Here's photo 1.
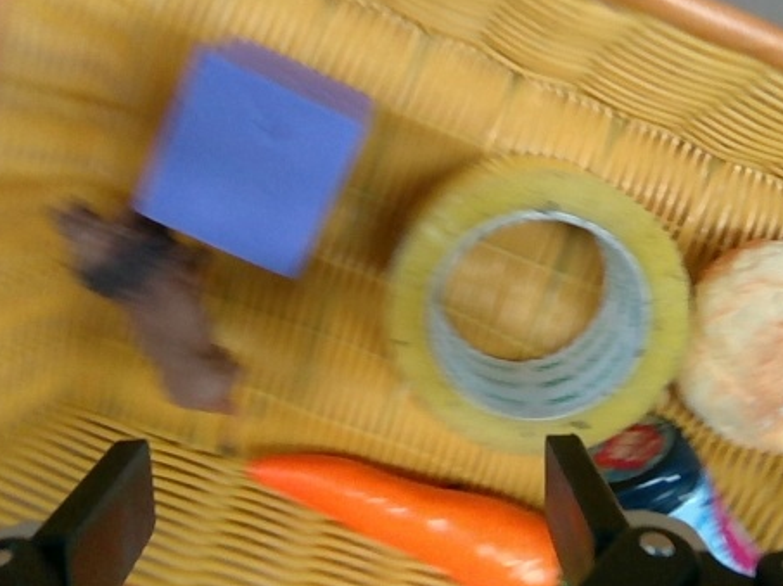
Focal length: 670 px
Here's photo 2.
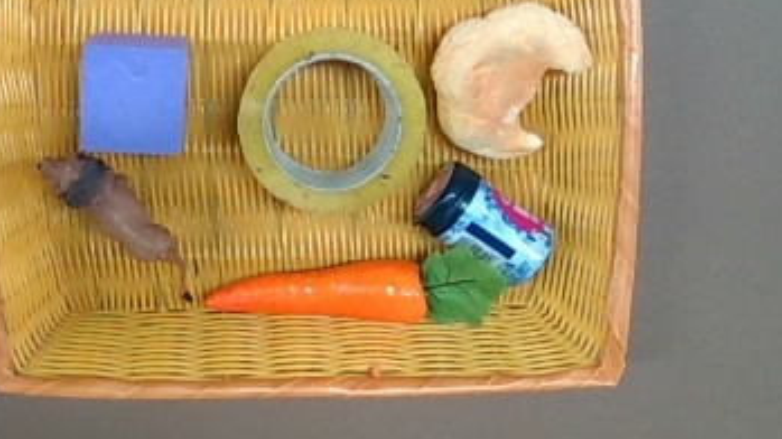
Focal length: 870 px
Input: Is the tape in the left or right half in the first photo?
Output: right
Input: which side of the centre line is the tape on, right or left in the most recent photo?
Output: left
